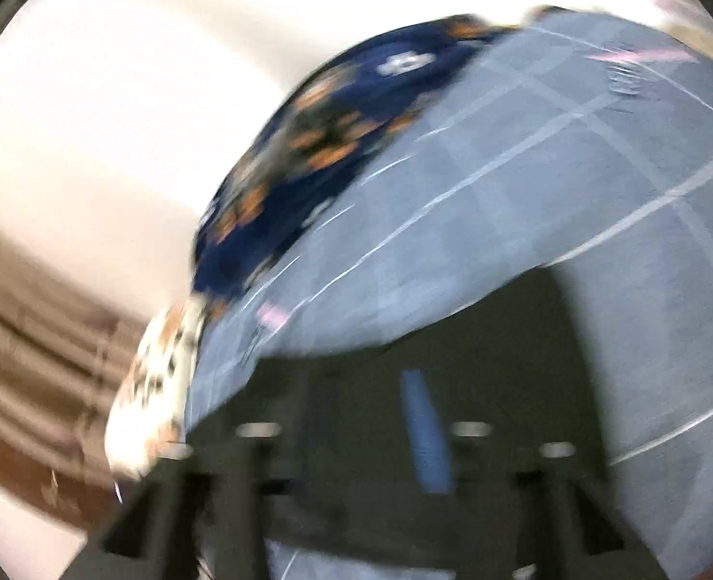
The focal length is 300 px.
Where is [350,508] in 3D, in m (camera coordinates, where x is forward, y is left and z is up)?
(0.179, 0.005, -0.163)

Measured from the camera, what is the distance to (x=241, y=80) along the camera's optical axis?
45.7 cm

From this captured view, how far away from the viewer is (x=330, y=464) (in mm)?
214

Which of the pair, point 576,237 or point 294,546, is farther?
point 294,546

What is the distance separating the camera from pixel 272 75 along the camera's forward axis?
0.46 metres

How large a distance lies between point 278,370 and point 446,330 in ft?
0.72

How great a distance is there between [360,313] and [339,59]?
1.468 ft

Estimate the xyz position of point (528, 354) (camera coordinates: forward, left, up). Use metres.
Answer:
(0.141, -0.095, -0.035)

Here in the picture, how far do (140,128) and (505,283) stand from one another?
0.78 metres

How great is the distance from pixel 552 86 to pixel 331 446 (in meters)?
0.42

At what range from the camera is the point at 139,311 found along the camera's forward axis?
3.290 feet

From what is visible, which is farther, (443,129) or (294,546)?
(443,129)

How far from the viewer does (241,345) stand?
524mm

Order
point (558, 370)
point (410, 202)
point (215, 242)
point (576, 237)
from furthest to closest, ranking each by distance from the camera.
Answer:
point (215, 242) > point (410, 202) > point (576, 237) > point (558, 370)

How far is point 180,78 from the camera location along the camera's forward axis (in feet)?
1.39

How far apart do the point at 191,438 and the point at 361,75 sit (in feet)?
2.24

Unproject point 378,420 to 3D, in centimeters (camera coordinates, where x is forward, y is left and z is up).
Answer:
(20.2, -1.6, -9.5)

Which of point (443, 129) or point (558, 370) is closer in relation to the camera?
point (558, 370)

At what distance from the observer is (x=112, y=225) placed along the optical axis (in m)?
0.68

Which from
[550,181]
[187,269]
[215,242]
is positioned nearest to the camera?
[550,181]

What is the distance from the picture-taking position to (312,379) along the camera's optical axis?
0.28 metres

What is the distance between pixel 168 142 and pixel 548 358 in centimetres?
78.0

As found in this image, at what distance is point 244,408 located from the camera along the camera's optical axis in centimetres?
35.9
